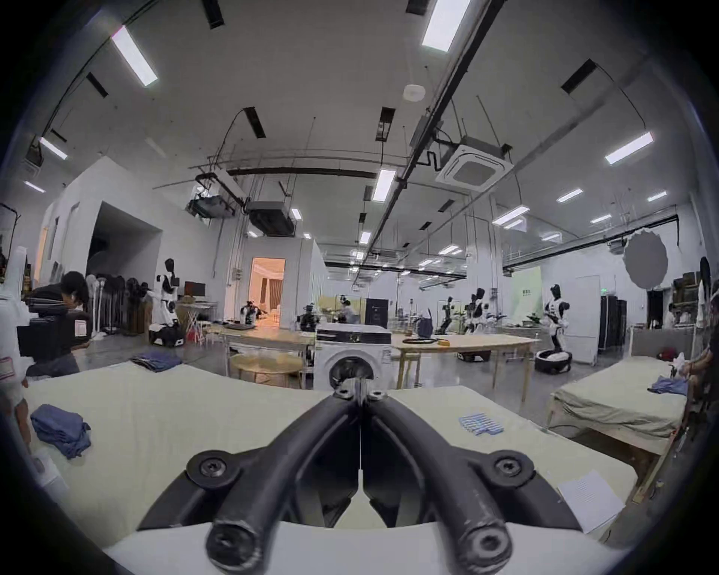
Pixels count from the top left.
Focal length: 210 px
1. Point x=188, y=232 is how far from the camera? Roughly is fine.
From where the picture was taken, point x=188, y=232 is about 4.4 m away.
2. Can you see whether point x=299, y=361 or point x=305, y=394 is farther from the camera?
Of point x=299, y=361 and point x=305, y=394, the one sitting further away is point x=299, y=361.
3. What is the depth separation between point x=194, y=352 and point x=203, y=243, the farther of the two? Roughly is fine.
From the viewpoint, point x=203, y=243 is farther than point x=194, y=352 by approximately 2.3 m.
